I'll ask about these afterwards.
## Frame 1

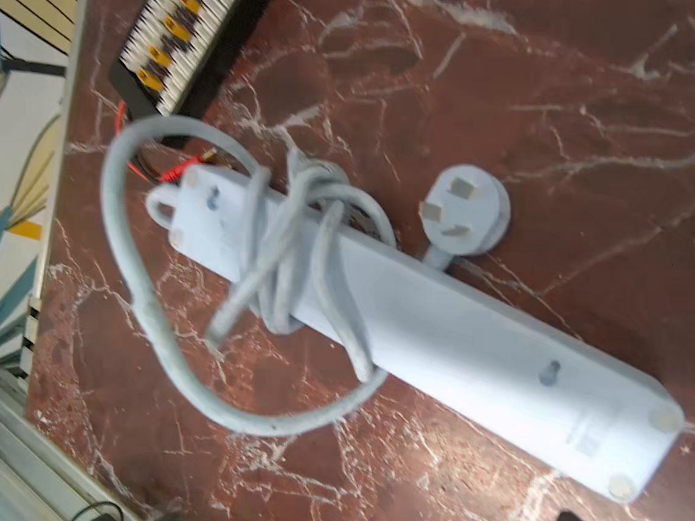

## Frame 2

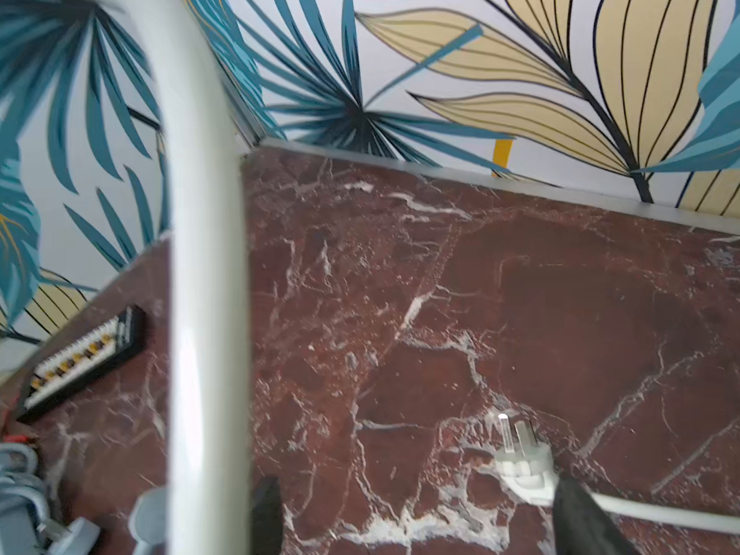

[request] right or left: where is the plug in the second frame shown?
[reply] right
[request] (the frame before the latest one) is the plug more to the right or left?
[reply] right
